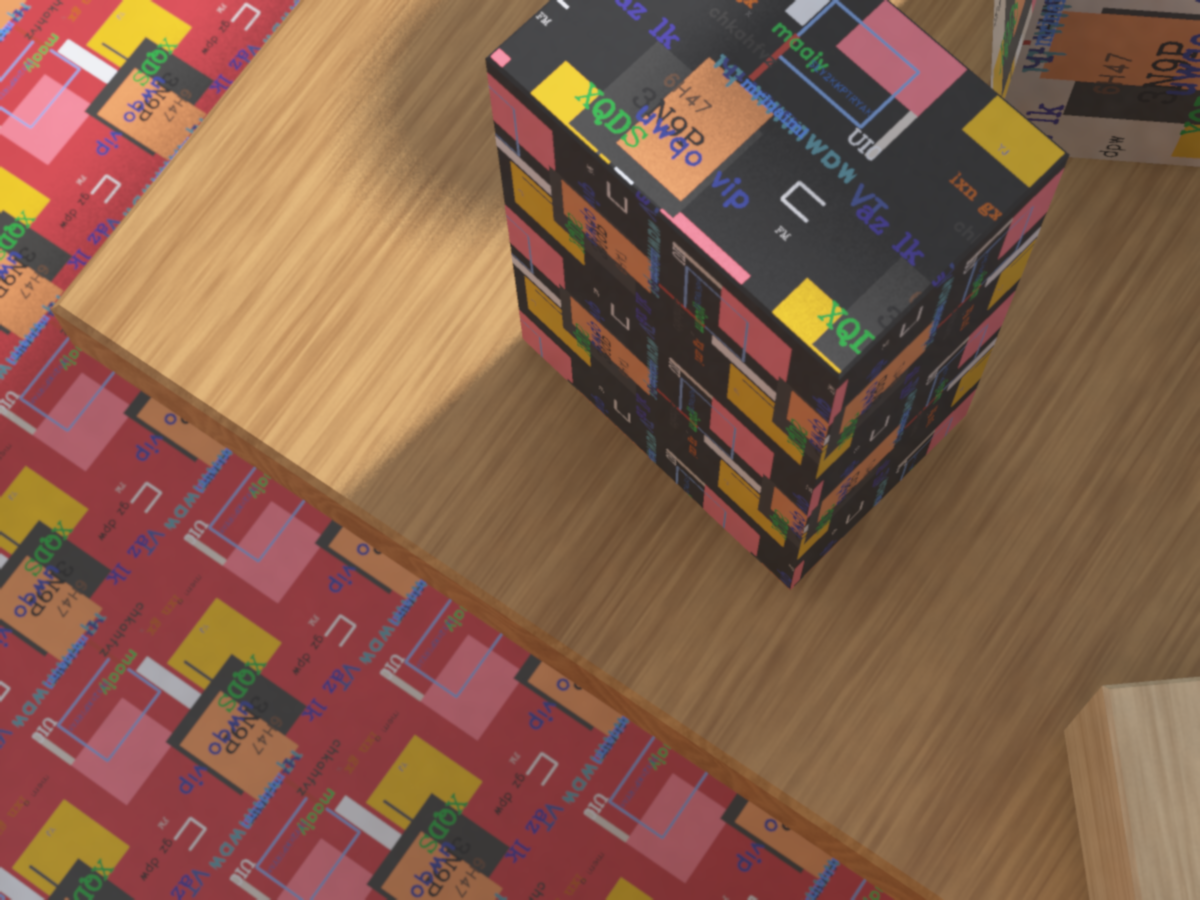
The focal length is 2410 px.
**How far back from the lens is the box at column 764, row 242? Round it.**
46 cm

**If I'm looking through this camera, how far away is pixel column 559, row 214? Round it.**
51 cm

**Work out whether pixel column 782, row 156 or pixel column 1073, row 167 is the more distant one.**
pixel column 1073, row 167

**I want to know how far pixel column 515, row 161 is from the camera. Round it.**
51 cm

